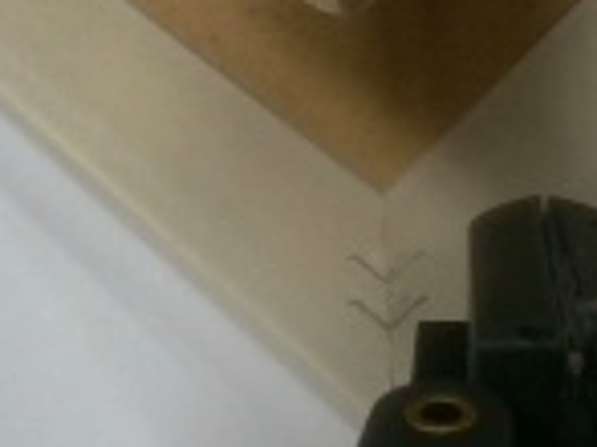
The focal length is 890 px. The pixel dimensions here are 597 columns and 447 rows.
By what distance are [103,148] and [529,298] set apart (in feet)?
0.26

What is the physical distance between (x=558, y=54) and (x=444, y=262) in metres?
0.05

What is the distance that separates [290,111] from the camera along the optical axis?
141 millimetres

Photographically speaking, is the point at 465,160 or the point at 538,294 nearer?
the point at 538,294

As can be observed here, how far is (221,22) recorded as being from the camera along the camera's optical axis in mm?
157

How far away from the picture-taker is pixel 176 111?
144 mm

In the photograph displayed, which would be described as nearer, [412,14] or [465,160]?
[465,160]

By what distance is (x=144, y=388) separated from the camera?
131 millimetres

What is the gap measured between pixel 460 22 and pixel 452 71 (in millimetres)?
12

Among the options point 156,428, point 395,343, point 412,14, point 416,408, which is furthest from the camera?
point 412,14

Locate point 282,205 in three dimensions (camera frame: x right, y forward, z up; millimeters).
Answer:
(-2, 128, 3)

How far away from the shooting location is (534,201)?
0.10 m

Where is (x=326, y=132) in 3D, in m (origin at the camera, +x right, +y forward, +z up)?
(0.005, 0.137, 0.014)

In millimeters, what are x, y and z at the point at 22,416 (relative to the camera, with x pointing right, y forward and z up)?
(-38, 131, -27)

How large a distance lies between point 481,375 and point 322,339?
0.121 ft

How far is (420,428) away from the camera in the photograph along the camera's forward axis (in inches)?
2.78

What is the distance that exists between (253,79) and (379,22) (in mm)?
24

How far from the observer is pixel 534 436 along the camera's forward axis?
2.98 inches

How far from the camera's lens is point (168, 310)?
0.429ft

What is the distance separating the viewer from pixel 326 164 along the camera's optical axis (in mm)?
132

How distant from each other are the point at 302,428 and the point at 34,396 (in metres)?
0.04

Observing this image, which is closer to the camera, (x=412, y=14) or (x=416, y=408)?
(x=416, y=408)

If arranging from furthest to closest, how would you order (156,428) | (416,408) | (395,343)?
(156,428) → (395,343) → (416,408)
